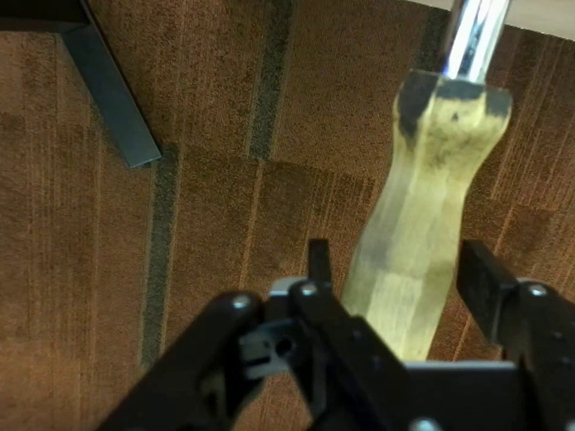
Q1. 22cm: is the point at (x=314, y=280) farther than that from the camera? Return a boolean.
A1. False

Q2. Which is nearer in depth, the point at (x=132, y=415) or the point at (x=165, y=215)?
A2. point at (x=132, y=415)

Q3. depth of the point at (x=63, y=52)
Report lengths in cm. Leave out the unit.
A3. 92.3

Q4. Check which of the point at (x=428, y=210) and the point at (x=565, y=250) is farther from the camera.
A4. point at (x=565, y=250)

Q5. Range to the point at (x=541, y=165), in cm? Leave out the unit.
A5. 102.6

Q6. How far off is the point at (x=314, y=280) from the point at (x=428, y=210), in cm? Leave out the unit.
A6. 6.3

